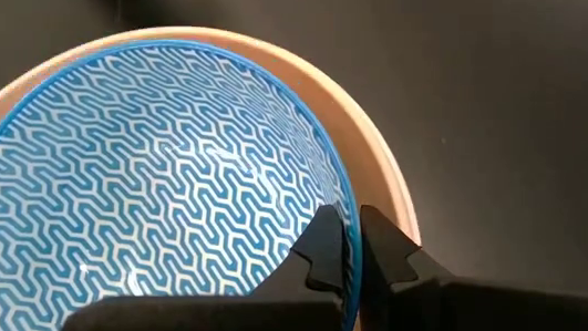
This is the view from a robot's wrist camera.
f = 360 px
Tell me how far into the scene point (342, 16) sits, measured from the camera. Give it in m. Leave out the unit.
0.25
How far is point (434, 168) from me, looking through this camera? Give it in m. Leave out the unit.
0.20
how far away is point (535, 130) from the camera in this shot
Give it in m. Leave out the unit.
0.19
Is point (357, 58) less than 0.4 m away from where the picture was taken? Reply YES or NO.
YES.
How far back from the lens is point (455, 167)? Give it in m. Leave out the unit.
0.19
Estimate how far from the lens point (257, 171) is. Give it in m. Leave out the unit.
0.14
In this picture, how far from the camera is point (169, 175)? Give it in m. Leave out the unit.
0.14
